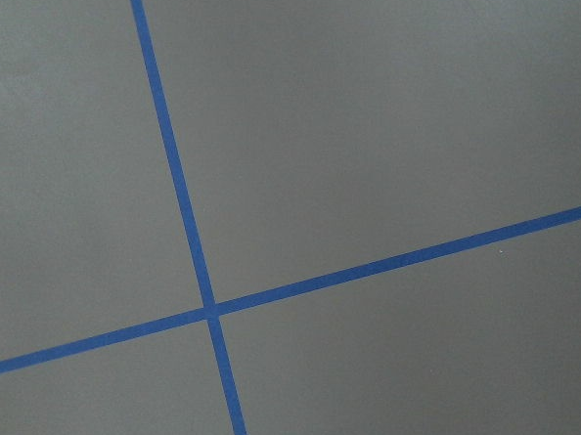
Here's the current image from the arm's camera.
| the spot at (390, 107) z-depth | 38.8 cm |
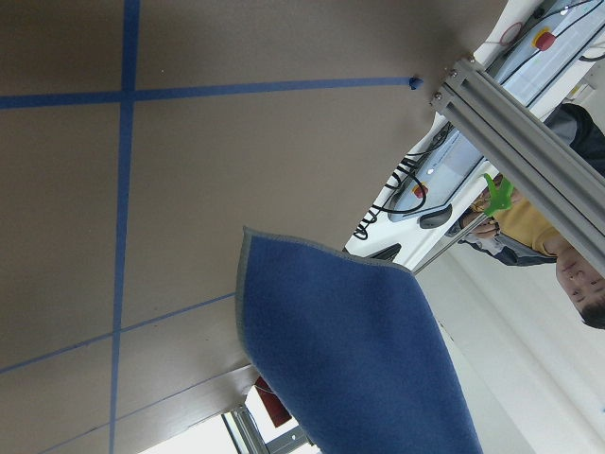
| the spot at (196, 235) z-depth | 52.3 cm |
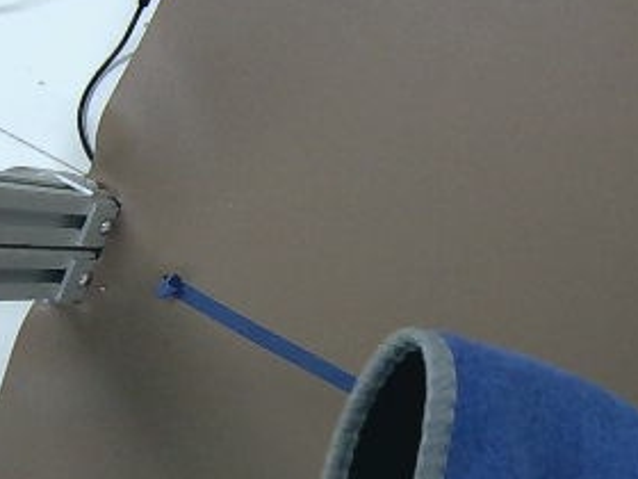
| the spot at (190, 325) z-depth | 60.5 cm |
